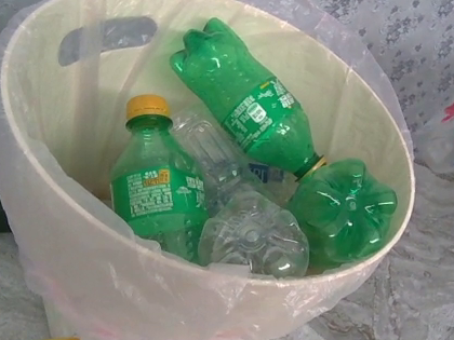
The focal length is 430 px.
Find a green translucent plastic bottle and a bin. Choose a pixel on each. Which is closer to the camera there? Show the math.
Green translucent plastic bottle: at (343, 208), depth ≈ 24.1 cm
Bin: at (162, 324), depth ≈ 19.1 cm
Comparison: 19.1 < 24.1
Closer to the camera: bin
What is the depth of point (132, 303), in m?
0.19
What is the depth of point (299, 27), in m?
0.36
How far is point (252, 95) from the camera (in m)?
0.32
